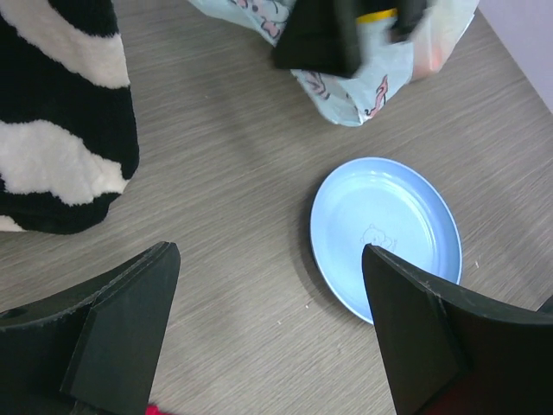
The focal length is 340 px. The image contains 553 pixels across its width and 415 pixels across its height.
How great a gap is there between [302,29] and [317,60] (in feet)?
0.07

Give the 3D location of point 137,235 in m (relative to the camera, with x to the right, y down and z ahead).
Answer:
(-0.135, 0.025, 0.327)

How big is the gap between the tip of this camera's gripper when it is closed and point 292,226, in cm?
23.2

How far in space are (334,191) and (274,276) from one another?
4.77 inches

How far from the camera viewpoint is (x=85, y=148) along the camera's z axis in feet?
0.70

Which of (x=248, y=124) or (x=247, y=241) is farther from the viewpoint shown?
(x=248, y=124)

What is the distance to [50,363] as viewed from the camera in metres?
0.07

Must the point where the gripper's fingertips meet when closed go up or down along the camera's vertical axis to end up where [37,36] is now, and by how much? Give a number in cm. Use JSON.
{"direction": "up", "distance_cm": 8.8}

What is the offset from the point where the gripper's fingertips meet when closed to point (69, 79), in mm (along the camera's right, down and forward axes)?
(-97, -81, 12)

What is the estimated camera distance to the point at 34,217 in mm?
227

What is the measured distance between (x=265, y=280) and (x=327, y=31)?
0.24 m

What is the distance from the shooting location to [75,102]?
0.581ft

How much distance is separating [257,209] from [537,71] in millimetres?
634

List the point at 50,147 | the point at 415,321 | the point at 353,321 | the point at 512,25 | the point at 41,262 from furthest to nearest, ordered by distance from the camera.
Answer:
1. the point at 512,25
2. the point at 353,321
3. the point at 41,262
4. the point at 50,147
5. the point at 415,321

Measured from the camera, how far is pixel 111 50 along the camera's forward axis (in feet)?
0.49

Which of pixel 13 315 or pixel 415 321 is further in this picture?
pixel 415 321

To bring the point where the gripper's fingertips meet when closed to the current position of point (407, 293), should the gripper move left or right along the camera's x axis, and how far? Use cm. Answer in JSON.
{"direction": "right", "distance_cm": 4.2}

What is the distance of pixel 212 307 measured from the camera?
12.92 inches

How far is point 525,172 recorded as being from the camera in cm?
53.6

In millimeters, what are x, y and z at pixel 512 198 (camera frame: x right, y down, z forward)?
(356, -17, 508)

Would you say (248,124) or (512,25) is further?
(512,25)

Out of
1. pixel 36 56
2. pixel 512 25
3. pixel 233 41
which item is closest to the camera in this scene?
pixel 36 56

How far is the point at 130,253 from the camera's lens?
320mm

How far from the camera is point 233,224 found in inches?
14.18

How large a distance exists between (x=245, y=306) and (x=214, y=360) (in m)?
0.06

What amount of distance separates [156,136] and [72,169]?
16.2cm

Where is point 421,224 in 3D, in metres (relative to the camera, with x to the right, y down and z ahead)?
(0.182, 0.019, 0.429)
